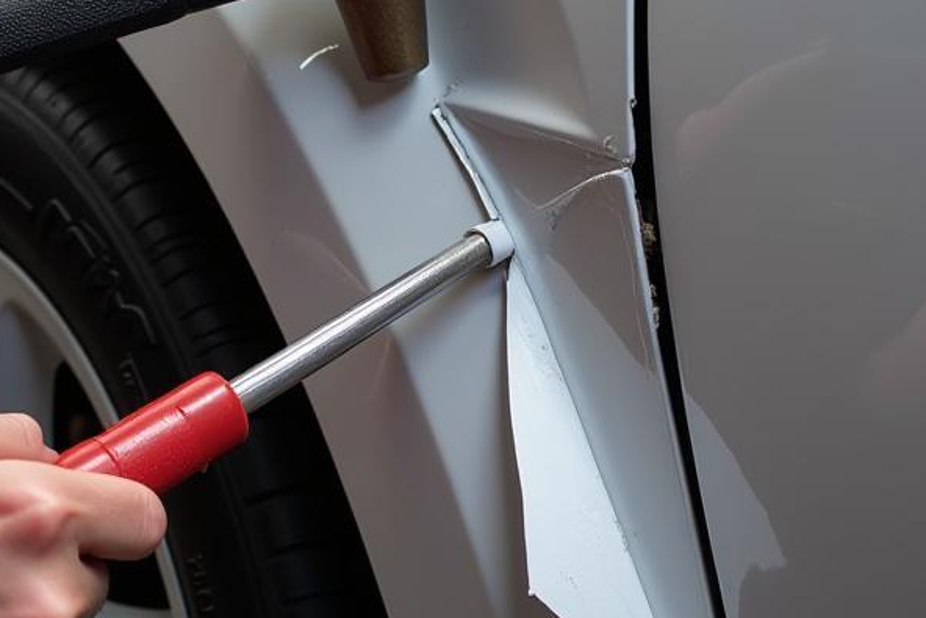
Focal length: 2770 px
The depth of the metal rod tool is 40.0 inches.
